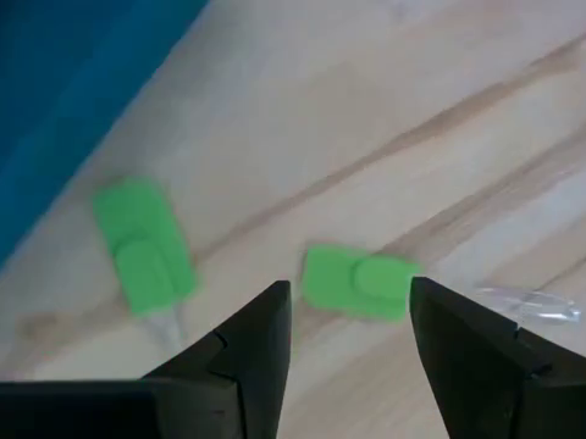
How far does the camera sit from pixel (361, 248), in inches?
8.2 in

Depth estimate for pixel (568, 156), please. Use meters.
0.222 m

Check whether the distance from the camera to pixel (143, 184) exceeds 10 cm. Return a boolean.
True

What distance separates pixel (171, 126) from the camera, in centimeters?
19.0 cm

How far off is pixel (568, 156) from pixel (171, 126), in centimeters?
22.0 cm

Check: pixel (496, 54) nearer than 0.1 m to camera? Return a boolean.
False

